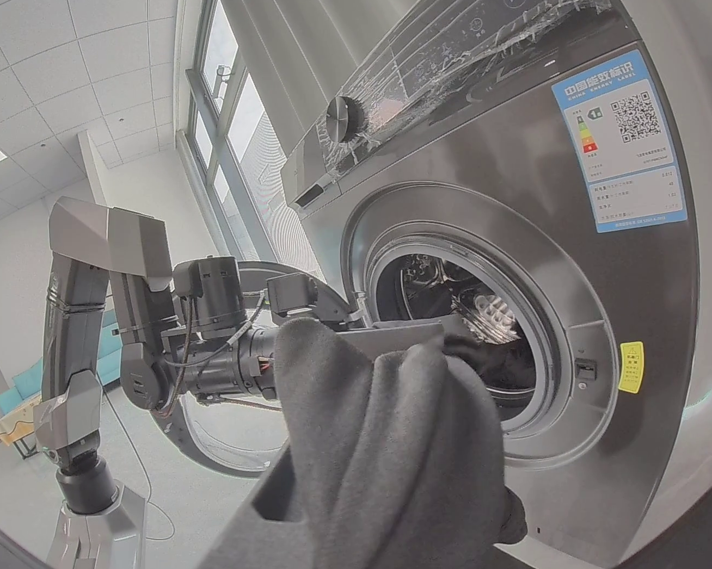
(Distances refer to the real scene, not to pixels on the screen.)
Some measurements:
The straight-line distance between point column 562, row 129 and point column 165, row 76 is 3.5 m.
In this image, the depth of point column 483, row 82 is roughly 0.2 m.
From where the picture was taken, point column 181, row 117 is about 2.9 m away.
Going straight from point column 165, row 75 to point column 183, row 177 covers 1.5 m.
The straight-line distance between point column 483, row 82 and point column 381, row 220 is 0.2 m.
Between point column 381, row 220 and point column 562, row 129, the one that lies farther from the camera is point column 381, row 220.
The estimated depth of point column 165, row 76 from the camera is 2.1 m.
